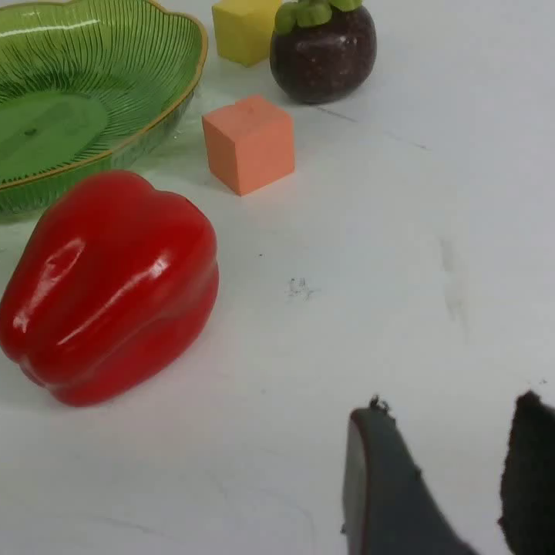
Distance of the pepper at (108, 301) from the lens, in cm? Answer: approximately 25.3 cm
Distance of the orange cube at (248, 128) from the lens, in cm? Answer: approximately 36.2 cm
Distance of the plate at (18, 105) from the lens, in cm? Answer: approximately 50.4 cm
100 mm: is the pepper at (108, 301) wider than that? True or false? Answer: false
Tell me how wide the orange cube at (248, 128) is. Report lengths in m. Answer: approximately 0.049 m
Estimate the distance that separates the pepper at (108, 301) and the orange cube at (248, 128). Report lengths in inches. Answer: approximately 6.0 in
